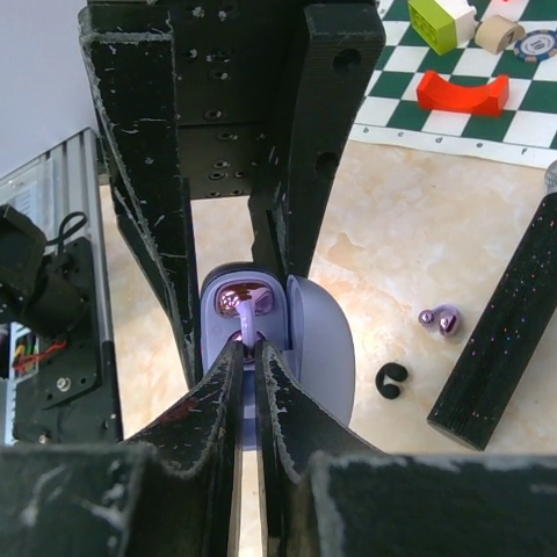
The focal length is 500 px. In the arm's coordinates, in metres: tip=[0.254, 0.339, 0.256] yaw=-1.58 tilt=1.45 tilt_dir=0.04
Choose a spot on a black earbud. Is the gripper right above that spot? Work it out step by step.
Black earbud: pixel (392, 370)
Where the gripper would land: (387, 493)
Error right in the picture ~ 0.017 m
Error up in the picture ~ 0.081 m
Picture right, in the arm's axes = (cos(yaw), sin(yaw)) = (cos(-1.58), sin(-1.58)) = (-0.009, -1.000)
Picture up, in the arm's axes = (-sin(yaw), cos(yaw)) = (1.000, -0.009)
Move = error right * picture right + error up * picture up = 0.017 * (-0.009, -1.000) + 0.081 * (1.000, -0.009) = (0.081, -0.018) m
Goal = tip + move = (0.254, 0.339) + (0.081, -0.018) = (0.335, 0.321) m
Length of the move = sqrt(0.081**2 + (-0.018)**2) = 0.083 m
Lined up (within 0.02 m)? 0.083 >= 0.02, so no
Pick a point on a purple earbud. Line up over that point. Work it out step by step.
Purple earbud: pixel (440, 316)
Where the gripper would land: (387, 493)
Error right in the picture ~ 0.057 m
Error up in the picture ~ 0.116 m
Picture right, in the arm's axes = (cos(yaw), sin(yaw)) = (cos(-1.58), sin(-1.58)) = (-0.009, -1.000)
Picture up, in the arm's axes = (-sin(yaw), cos(yaw)) = (1.000, -0.009)
Move = error right * picture right + error up * picture up = 0.057 * (-0.009, -1.000) + 0.116 * (1.000, -0.009) = (0.115, -0.058) m
Goal = tip + move = (0.254, 0.339) + (0.115, -0.058) = (0.369, 0.281) m
Length of the move = sqrt(0.115**2 + (-0.058)**2) = 0.129 m
Already lined up (within 0.02 m)? 0.129 >= 0.02, so no
